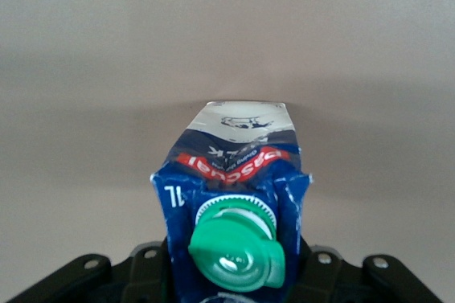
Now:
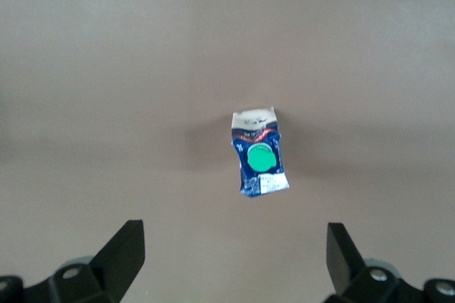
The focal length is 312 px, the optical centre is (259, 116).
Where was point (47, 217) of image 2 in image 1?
out of view
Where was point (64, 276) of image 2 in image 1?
on the gripper
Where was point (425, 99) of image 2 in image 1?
out of view
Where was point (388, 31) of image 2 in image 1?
out of view
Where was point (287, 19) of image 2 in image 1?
out of view
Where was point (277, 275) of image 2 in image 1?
out of view
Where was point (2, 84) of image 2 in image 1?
out of view
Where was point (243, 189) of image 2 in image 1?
out of view
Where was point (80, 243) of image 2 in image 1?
out of view
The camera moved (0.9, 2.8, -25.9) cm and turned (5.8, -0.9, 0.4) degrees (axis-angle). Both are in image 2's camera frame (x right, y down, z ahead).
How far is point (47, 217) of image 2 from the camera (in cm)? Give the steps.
In image 1: out of view, so can't triangulate
Depth by eye ≈ 59.5 cm
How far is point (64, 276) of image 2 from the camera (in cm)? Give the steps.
In image 1: it moves with the camera, so can't triangulate
Depth by eye ≈ 10.4 cm
